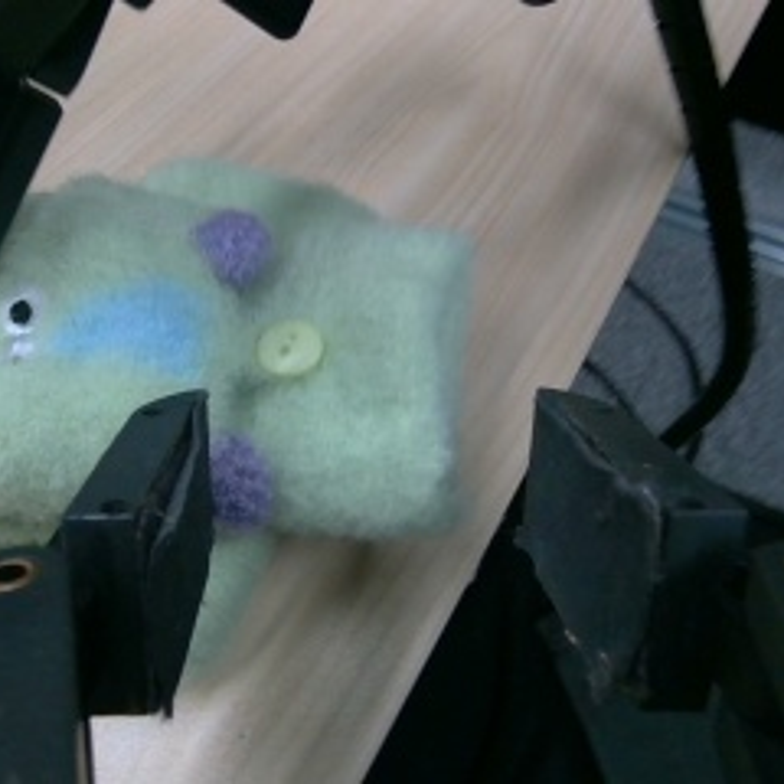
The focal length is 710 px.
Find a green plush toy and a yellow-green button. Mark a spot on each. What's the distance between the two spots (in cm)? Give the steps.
Green plush toy: at (223, 282), depth: about 12.9 cm
Yellow-green button: at (289, 341), depth: about 13.2 cm
Offset in the image plane: about 1.6 cm
Depth offset = 13.2 - 12.9 = 0.3 cm
Straight-line distance = sqrt(offset in the image plane^2 + depth offset^2) = sqrt(1.6^2 + 0.3^2) = 1.6 cm
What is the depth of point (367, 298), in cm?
13.8
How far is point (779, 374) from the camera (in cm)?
88.8
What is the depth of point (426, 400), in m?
0.130
